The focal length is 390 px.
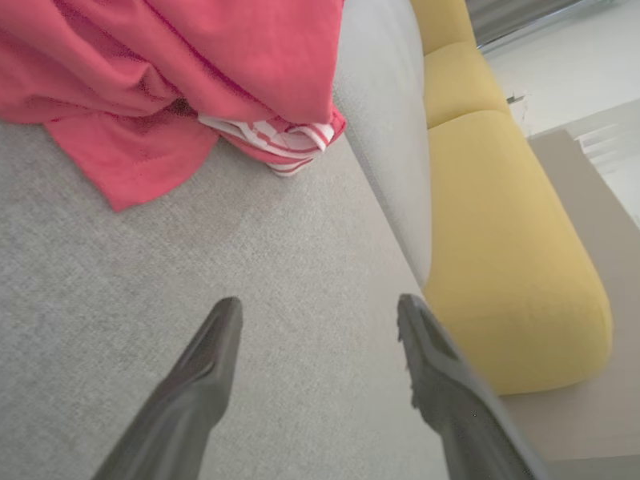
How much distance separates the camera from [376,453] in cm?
27.1

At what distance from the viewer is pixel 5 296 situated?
0.12 m

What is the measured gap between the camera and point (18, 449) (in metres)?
0.12

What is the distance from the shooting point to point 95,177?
0.477ft

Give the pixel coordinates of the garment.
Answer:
[140, 57]

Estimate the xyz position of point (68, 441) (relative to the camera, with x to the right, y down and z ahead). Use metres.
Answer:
(-0.087, 0.070, 0.129)

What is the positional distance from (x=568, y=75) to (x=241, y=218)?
7.651 ft

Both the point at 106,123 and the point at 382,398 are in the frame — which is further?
the point at 382,398

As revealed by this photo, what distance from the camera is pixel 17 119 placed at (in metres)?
0.13

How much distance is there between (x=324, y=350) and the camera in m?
0.24

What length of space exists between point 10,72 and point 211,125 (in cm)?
7.9

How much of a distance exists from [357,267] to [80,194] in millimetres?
200

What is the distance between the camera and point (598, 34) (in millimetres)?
2103

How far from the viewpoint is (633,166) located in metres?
1.41

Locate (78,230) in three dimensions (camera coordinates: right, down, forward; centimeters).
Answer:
(-8.8, -0.3, 13.9)

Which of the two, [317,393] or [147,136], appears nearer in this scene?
[147,136]

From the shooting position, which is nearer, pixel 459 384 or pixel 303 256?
pixel 459 384

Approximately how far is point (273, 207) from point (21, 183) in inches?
4.93
